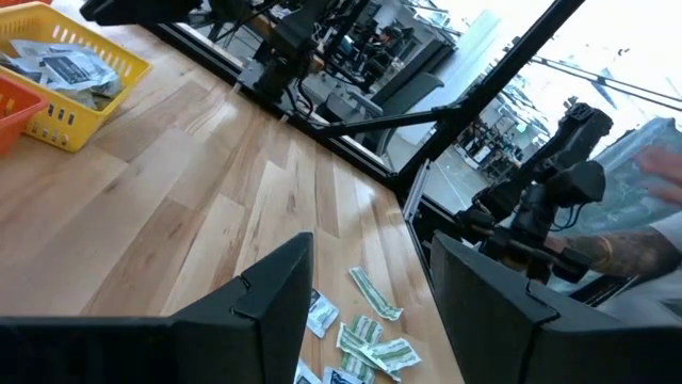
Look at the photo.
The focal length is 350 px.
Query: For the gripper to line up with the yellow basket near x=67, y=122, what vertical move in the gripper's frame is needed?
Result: up: 0.6 in
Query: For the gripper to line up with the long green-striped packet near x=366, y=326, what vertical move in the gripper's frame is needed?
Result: down: 8.4 in
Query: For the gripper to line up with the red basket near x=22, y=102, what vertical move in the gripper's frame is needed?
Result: up: 1.3 in
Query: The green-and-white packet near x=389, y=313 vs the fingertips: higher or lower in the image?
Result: lower
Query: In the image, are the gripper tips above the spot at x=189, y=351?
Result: yes
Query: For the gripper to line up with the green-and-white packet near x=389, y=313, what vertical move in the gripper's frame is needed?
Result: down: 9.2 in
